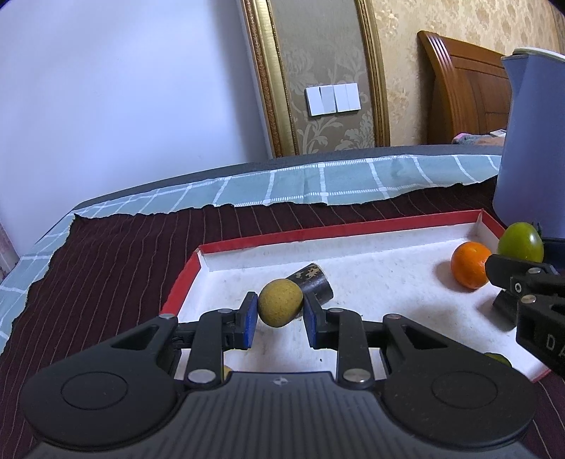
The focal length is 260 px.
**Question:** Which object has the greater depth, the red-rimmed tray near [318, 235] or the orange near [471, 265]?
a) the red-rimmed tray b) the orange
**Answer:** a

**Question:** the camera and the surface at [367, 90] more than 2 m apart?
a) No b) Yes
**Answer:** a

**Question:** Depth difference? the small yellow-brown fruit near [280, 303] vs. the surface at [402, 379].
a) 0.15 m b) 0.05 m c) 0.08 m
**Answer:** c

